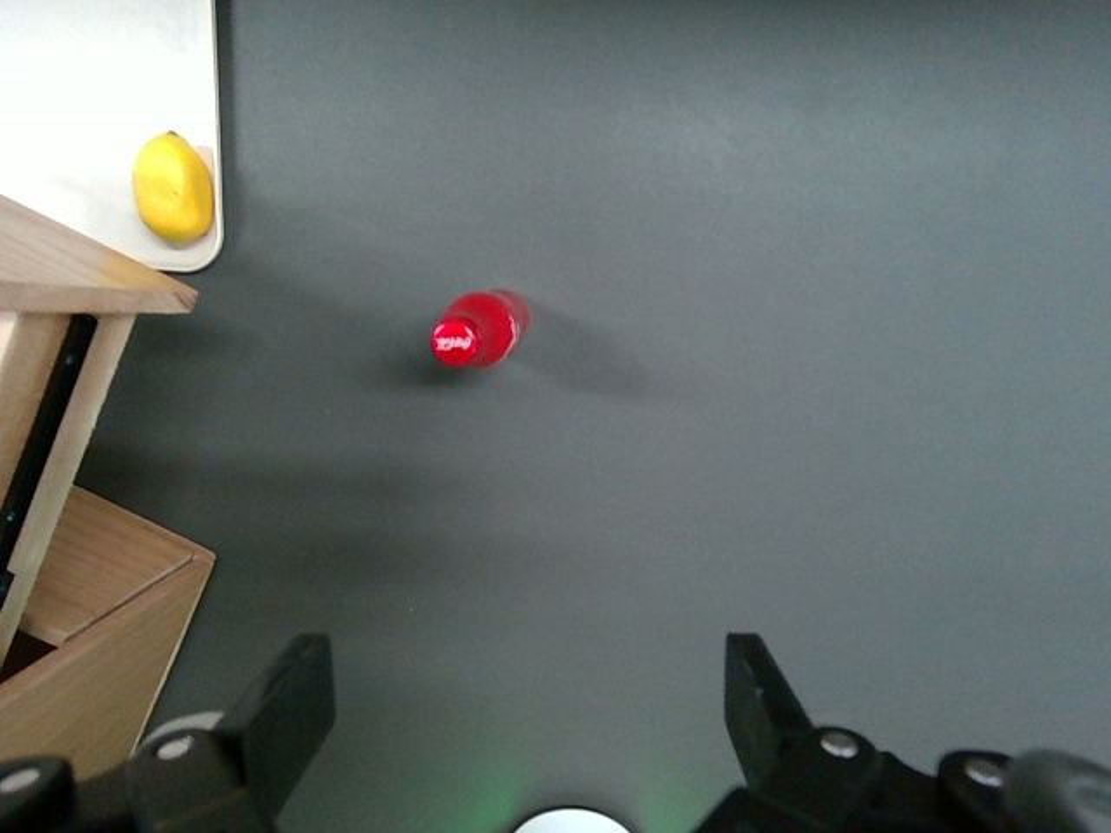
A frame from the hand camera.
Which way must the bottle move to reach the yellow fruit near [170, 181], left or right?
A) right B) left
-> B)
To head to the yellow fruit near [170, 181], should the bottle move down or up in the image?
A) up B) down
-> A)
